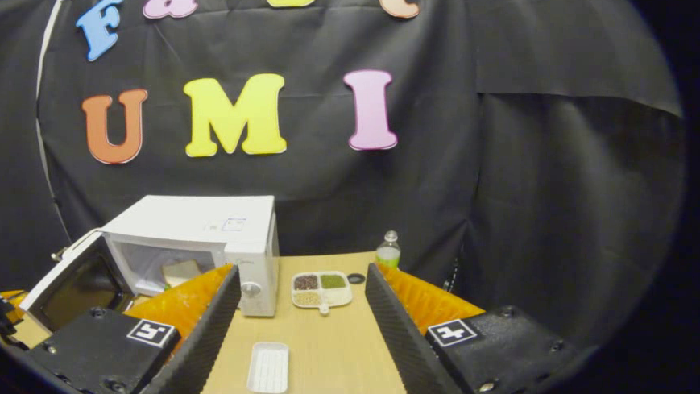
[request] Tell me if the spot at pixel (403, 238) is beyond 60 cm from the camera. Return a boolean.
[reply] true
[request] I'd like the distance from the camera to the spot at pixel (274, 52). Reply in plain English.
[reply] Close to 70.3 cm.
[request] Say how far the spot at pixel (226, 237) is from the spot at pixel (177, 111). Reply in plain English.
[reply] Best guess: 58.6 cm.
[request] Which one is closer to the lens, the spot at pixel (177, 111) or the spot at pixel (262, 361), in this image? Reply in plain English.
[reply] I'd say the spot at pixel (262, 361).
[request] i need the depth for the spot at pixel (499, 167)
Reply in plain English.
[reply] I'd estimate 79.0 cm.
